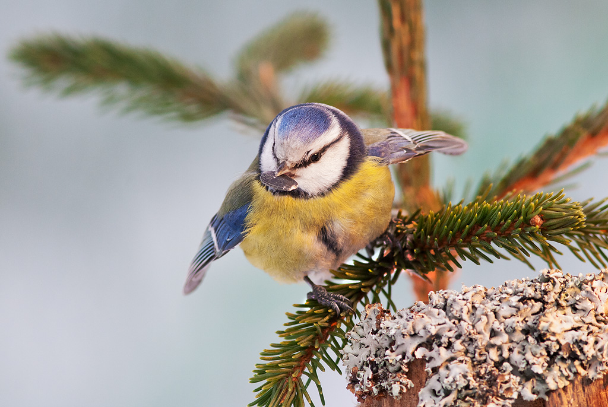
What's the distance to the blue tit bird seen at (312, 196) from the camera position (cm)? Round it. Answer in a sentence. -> Relative to the camera, the blue tit bird seen at (312, 196) sits at a depth of 16 cm.
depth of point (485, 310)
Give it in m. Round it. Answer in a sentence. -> From where the picture was taken, point (485, 310) is about 0.12 m away.
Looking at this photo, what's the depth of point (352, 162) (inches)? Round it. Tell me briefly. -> The distance from the camera to point (352, 162) is 6 in.
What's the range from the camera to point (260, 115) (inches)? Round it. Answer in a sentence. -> Seen from the camera, point (260, 115) lies at a depth of 8 in.
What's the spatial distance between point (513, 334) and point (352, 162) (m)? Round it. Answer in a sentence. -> The real-world distance between point (513, 334) and point (352, 162) is approximately 0.06 m.
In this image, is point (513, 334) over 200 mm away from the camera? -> no
